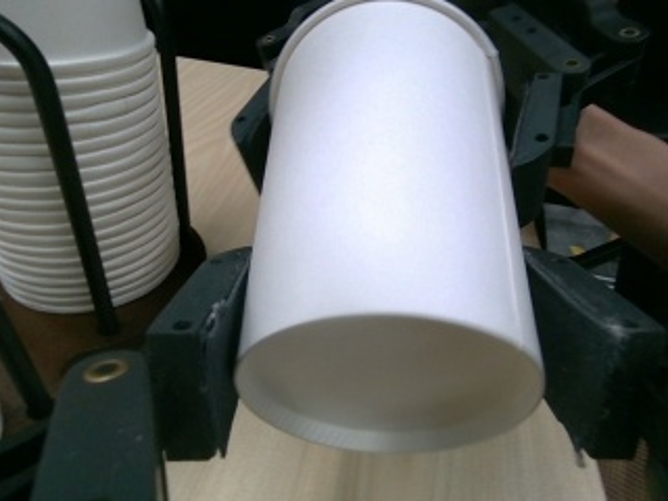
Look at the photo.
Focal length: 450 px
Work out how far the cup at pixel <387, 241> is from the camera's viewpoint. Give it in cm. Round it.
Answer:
Roughly 7 cm.
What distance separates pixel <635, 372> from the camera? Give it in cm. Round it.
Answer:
Roughly 6 cm.
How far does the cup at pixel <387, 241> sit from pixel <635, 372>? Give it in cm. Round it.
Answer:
Roughly 4 cm.
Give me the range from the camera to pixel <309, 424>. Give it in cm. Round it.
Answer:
Roughly 9 cm.
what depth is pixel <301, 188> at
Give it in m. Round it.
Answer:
Roughly 0.08 m.
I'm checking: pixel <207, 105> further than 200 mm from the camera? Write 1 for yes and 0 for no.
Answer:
1
